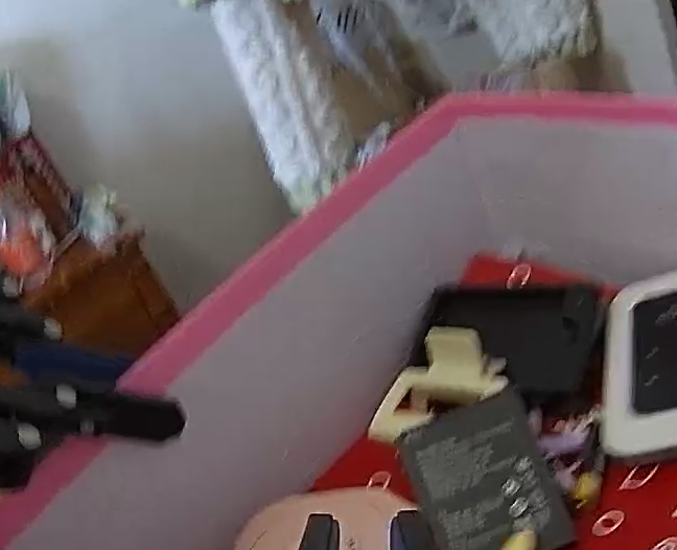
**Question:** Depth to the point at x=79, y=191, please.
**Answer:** 149.1 centimetres

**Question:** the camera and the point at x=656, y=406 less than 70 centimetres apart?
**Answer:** yes

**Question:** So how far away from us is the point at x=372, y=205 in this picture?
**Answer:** 35.1 centimetres

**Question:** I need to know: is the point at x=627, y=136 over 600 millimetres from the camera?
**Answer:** no

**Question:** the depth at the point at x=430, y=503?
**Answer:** 27.3 centimetres

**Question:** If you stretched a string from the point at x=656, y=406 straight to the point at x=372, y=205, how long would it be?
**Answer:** 15.2 centimetres

